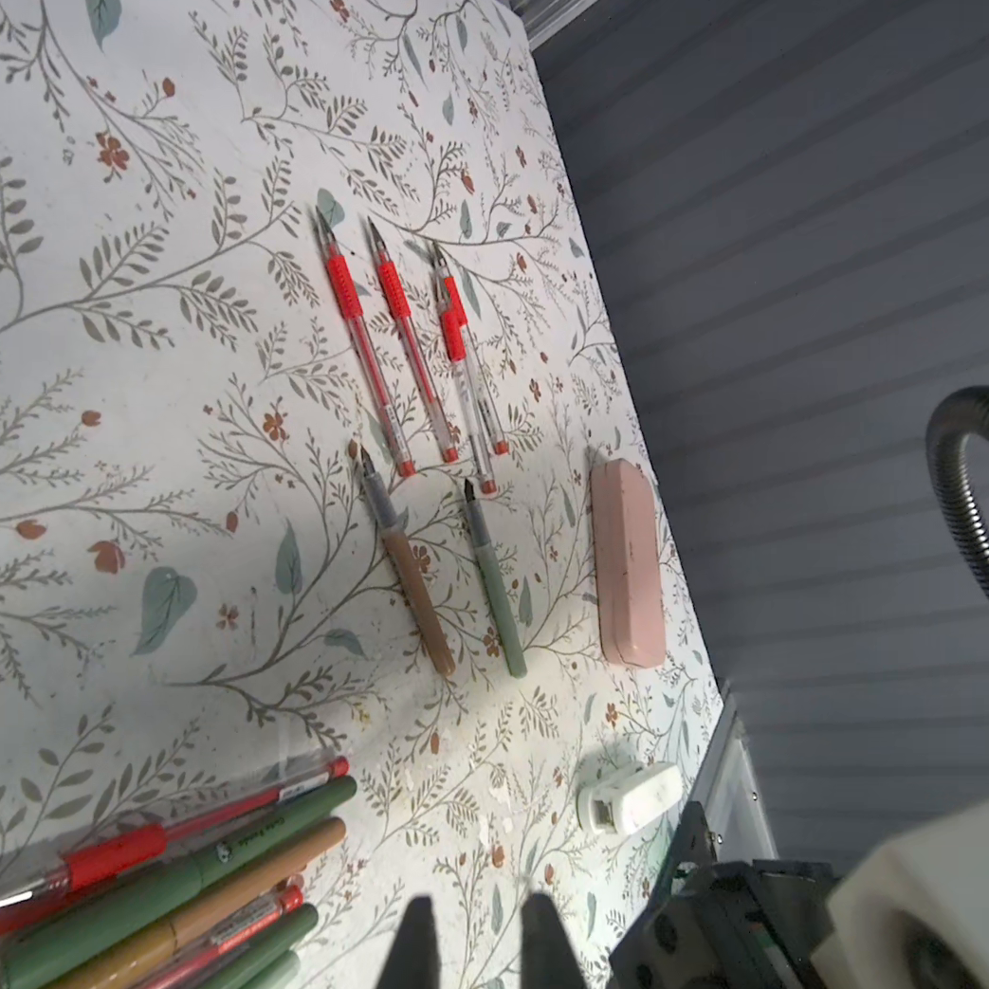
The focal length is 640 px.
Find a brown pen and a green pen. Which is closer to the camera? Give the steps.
Brown pen: pixel (393, 536), depth ≈ 33.2 cm
Green pen: pixel (476, 521), depth ≈ 39.7 cm
Depths: 33.2 < 39.7
Closer: brown pen
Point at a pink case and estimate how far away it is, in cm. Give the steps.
Position in the image: (628, 572)
Opposite edges: (620, 459), (634, 666)
Apparent span = √((634 − 620)² + (666 − 459)²) = 207 px
Physical span ≈ 16.6 cm
Depth = focal length × physical span / apparent span = 640 × 16.6 / 207 = 51.3 cm
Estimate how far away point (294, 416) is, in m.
0.303
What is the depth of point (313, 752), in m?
0.279
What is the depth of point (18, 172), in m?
0.222
